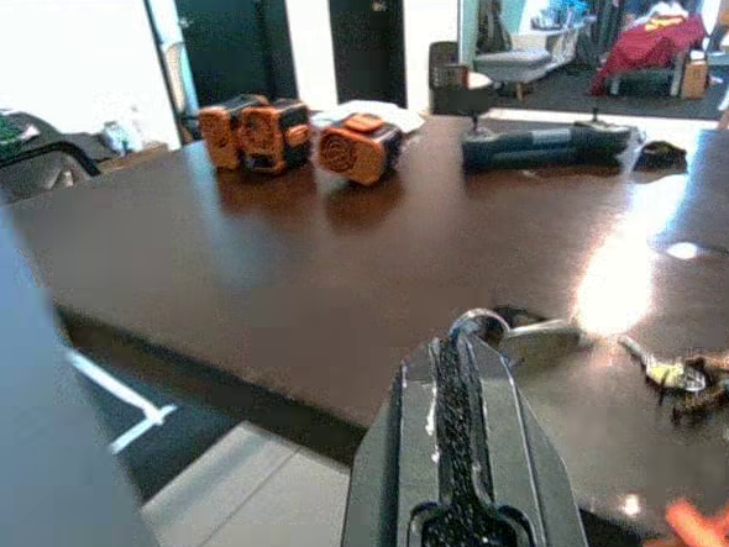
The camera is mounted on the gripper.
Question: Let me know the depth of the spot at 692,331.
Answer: about 31.0 cm

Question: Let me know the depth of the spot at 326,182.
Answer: about 65.6 cm

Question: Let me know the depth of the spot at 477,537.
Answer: about 6.5 cm

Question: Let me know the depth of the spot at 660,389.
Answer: about 26.8 cm

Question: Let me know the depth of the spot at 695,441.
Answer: about 23.6 cm

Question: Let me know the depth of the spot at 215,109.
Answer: about 70.9 cm

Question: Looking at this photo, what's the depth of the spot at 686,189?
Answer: about 52.7 cm

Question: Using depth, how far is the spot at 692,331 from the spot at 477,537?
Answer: about 31.0 cm

